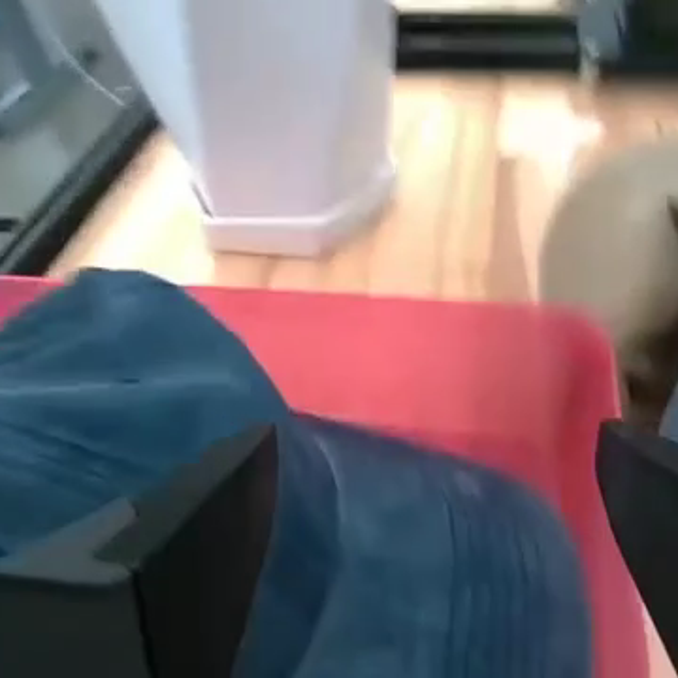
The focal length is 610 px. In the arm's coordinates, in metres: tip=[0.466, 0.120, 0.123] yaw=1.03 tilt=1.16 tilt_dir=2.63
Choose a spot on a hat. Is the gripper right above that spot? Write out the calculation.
Hat: pixel (420, 582)
Going straight down, the gripper lands at: (446, 612)
Offset right in the picture ≈ -0.006 m
Offset up in the picture ≈ 0.007 m
Picture right, in the arm's axes = (cos(yaw), sin(yaw)) = (cos(1.03), sin(1.03)) = (0.515, 0.857)
Picture up, in the arm's axes = (-sin(yaw), cos(yaw)) = (-0.857, 0.515)
Move = offset right × picture right + offset up × picture up = -0.006 × (0.515, 0.857) + 0.007 × (-0.857, 0.515) = (-0.009, -0.002) m
Goal = tip + move = (0.466, 0.120) + (-0.009, -0.002) = (0.457, 0.118) m
Length of the move = √((-0.009)² + (-0.002)²) = 0.009 m
Lined up (within 0.02 m)? 0.009 < 0.02, so yes
